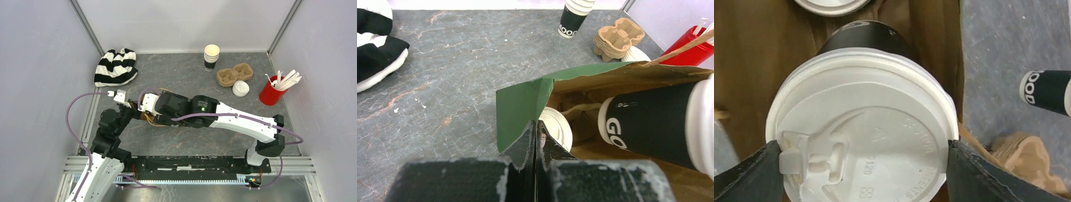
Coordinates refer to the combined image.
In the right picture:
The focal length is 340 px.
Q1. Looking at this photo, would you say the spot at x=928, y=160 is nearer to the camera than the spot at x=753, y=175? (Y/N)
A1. N.

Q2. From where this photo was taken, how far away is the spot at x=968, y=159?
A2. 0.119 m.

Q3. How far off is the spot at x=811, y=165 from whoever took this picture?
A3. 0.134 m.

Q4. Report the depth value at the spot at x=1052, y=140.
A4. 0.718 m.

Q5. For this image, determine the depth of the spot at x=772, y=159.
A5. 0.120 m.

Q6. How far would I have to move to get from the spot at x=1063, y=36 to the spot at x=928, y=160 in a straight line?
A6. 0.635 m.

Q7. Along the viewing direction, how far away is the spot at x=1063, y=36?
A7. 0.673 m.

